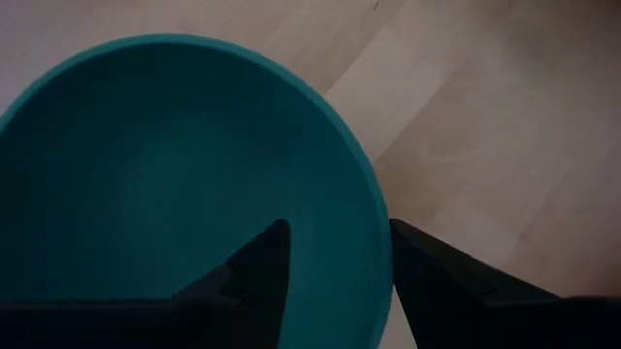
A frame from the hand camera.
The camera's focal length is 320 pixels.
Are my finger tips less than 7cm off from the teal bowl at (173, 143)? no
